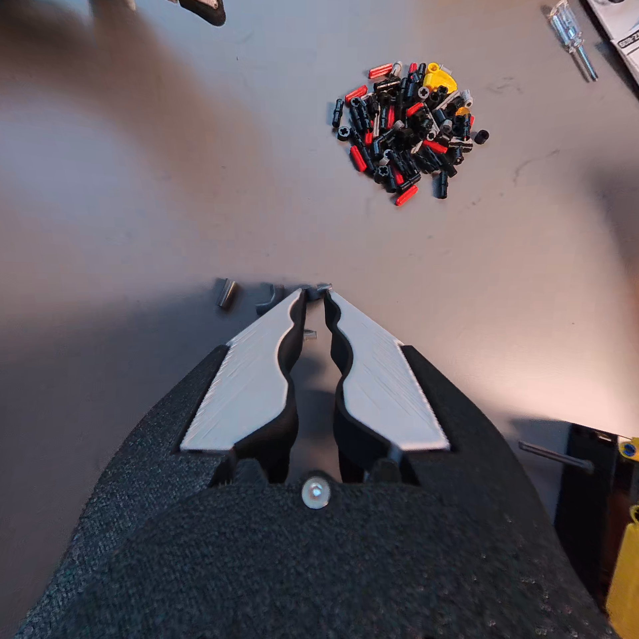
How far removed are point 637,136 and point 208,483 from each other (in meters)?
0.314

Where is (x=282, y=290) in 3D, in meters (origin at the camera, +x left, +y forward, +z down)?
(0.022, 0.155, -0.017)

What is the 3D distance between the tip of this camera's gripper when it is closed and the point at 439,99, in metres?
0.147

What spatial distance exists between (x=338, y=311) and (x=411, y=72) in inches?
6.62

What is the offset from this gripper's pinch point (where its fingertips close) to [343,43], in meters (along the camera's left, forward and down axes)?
(-0.016, 0.027, -0.171)

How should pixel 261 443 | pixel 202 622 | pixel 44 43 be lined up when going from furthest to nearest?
pixel 44 43, pixel 261 443, pixel 202 622

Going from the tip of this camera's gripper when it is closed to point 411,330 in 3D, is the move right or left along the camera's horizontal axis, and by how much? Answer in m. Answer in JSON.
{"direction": "right", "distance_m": 0.054}

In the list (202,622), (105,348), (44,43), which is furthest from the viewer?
(44,43)

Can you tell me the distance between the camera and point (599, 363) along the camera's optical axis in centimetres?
16.1

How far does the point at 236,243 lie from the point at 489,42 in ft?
0.735

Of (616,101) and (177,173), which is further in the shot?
(616,101)

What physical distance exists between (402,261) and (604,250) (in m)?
0.132

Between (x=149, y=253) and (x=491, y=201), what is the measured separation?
213 mm

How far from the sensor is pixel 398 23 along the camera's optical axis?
0.604 ft

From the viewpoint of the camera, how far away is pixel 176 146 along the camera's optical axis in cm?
16.5

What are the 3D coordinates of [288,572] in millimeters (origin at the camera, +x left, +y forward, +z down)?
(5, 42, 40)

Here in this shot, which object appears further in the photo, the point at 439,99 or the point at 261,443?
the point at 439,99

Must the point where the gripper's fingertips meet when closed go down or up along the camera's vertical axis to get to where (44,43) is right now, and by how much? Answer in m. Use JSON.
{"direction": "up", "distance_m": 0.159}

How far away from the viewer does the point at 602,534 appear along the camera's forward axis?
124 millimetres

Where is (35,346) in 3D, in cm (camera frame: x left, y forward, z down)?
(15.4, 14.6, 1.5)

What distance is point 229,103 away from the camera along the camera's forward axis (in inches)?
6.70

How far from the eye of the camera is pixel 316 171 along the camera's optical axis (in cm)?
16.8

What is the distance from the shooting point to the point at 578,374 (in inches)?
6.29

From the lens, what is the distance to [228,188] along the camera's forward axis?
0.163 meters

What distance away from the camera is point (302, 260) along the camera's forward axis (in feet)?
0.525

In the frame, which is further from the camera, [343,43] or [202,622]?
[343,43]

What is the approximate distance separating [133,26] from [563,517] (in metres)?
0.388
